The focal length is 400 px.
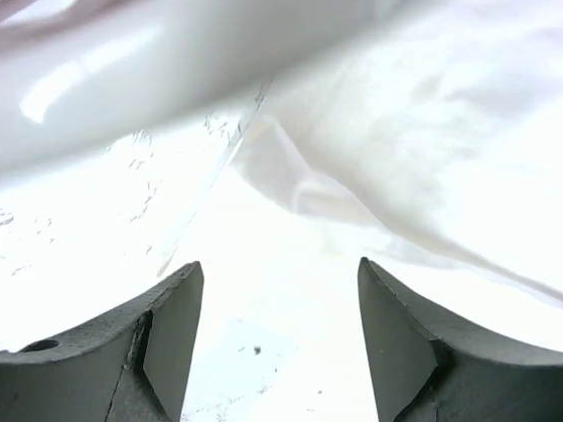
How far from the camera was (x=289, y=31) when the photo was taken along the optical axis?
18.0 centimetres

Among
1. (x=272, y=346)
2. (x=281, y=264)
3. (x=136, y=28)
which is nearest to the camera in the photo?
(x=136, y=28)

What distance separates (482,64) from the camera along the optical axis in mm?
192

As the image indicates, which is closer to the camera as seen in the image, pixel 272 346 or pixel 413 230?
pixel 413 230

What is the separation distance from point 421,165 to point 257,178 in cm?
9.0

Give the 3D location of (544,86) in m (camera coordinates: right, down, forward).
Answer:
(0.133, -0.063, 0.198)

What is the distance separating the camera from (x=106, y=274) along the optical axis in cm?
24.2

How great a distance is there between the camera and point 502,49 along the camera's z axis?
0.620 ft

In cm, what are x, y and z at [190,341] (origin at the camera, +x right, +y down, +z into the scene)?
(-3.0, 4.3, 12.7)

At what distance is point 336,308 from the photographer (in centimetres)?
26.6

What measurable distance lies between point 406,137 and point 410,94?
0.88 inches

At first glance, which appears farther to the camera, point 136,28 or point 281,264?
point 281,264

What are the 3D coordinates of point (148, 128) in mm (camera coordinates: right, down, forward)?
(-67, -41, 199)

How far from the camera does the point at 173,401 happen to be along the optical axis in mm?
109

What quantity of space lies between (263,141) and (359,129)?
5.0 centimetres

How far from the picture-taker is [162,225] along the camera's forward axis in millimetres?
227

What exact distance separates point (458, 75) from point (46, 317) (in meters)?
0.286

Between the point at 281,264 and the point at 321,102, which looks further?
the point at 281,264

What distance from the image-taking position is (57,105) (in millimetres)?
191

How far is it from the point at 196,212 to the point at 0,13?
4.91 inches

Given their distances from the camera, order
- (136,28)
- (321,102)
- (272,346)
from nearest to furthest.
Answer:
(136,28) < (321,102) < (272,346)

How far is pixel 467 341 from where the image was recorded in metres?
0.074

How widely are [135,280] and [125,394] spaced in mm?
180
